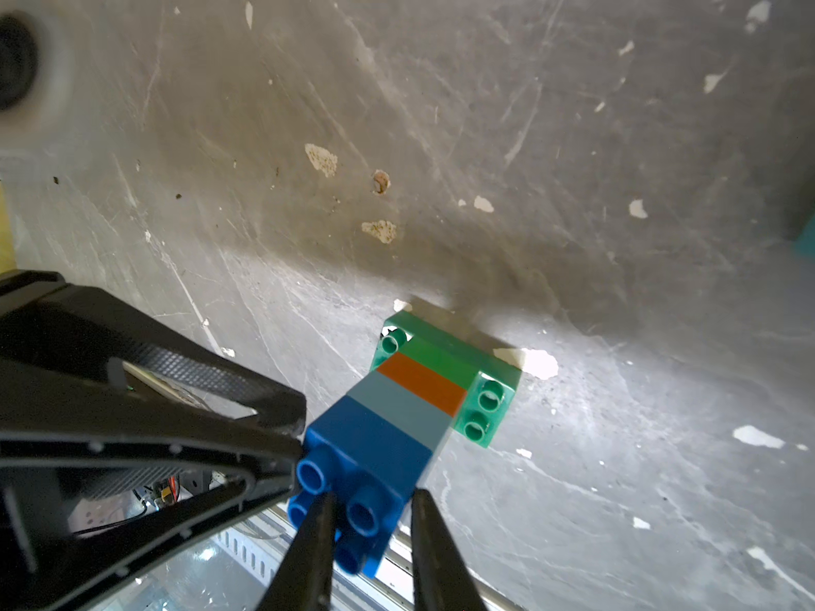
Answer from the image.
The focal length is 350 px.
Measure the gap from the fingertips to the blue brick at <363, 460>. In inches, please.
0.6 in.
